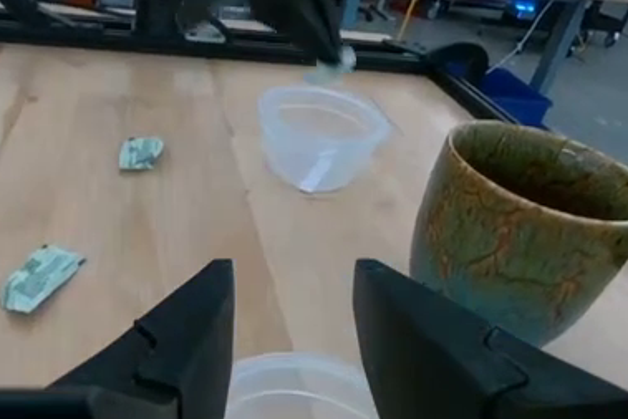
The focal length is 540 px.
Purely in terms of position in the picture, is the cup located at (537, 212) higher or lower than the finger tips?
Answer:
Higher
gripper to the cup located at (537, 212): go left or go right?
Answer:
Right
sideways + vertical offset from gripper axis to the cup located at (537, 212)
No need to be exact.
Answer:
117 mm to the right; 35 mm down
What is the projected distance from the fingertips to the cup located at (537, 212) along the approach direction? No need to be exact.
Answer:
117 mm
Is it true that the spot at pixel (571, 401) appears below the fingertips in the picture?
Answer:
Yes
